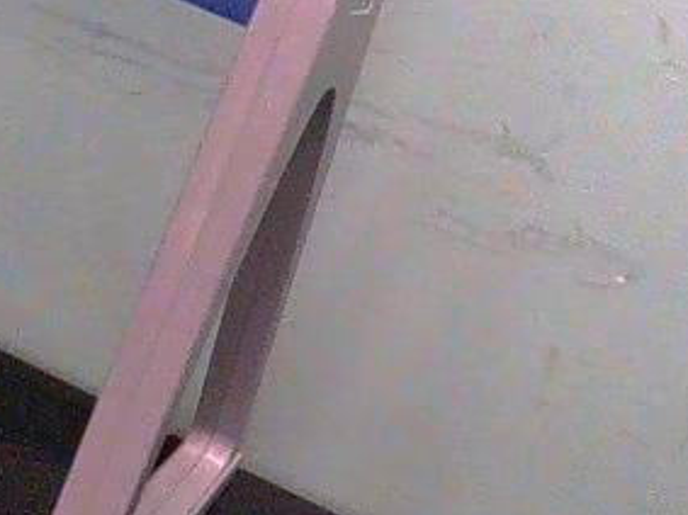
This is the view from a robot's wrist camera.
**What's the z-distance of the spot at pixel (x=599, y=40) from the camera, in centimetres?**
37.3

**How far is the spot at pixel (x=487, y=81) to the spot at pixel (x=616, y=234), in centimetres?**
7.8

**I'd like to know the distance between the spot at pixel (x=273, y=117) and the spot at pixel (x=633, y=319). (Unit: centimetres)**
19.7

**what is distance of the spot at pixel (x=616, y=234) to the camera
(Unit: centimetres)**
38.6

**What's the distance to the spot at pixel (x=273, y=117) from the camera position, in centimetres?**
26.2

**Is the spot at pixel (x=633, y=319) less than 24 cm away from where the picture was taken?**
nope

**The spot at pixel (x=232, y=307) is how far from the camera, in centimetres?**
38.5

**How far away does the spot at pixel (x=536, y=402) sit from the point where this was shot, in centimetres?**
40.8

